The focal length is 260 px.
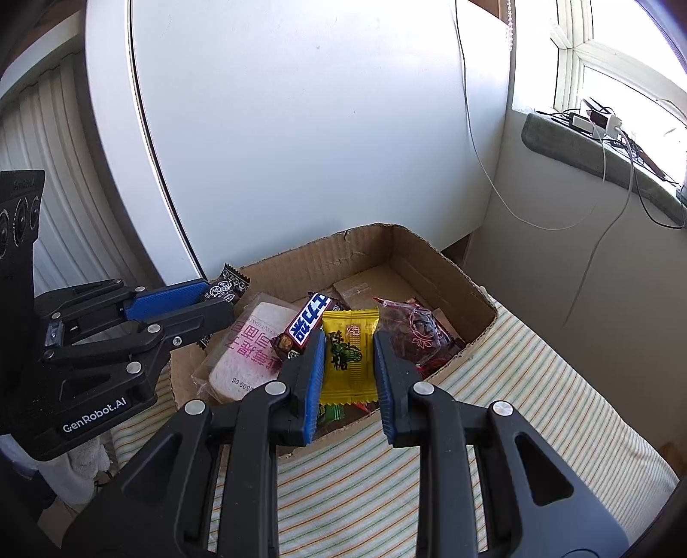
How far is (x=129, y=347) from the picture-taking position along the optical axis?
0.079m

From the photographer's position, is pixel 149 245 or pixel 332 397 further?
pixel 149 245

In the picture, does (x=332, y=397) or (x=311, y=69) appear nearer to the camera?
(x=332, y=397)

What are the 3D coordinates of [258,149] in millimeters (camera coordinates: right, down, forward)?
(-84, -117, 224)

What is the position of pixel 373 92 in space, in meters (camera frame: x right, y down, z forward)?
(0.032, -0.207, 0.255)

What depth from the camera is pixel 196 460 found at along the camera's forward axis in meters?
0.046

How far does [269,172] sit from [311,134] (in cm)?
6.0

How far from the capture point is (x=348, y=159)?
29.3 cm

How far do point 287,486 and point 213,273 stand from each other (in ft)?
0.744

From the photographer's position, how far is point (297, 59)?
7.41 inches

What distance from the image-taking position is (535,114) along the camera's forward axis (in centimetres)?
37.0

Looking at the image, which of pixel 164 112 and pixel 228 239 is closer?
pixel 164 112

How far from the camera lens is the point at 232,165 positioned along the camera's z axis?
0.715 ft

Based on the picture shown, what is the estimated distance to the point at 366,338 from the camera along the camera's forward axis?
11.8 cm

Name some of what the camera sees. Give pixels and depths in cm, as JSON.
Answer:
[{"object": "yellow snack packet", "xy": [348, 356], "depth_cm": 11.6}, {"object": "striped cloth", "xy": [515, 386], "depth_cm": 19.9}, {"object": "white panel", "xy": [300, 128], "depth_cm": 23.7}, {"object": "wrapped bread slice", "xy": [249, 356], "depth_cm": 19.1}, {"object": "dark red packet", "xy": [412, 331], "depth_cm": 19.9}, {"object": "black packet", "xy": [228, 284], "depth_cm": 15.0}]

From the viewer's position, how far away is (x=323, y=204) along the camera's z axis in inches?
12.25

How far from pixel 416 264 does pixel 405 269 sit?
0.023 metres

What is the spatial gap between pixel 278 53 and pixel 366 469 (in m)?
0.361
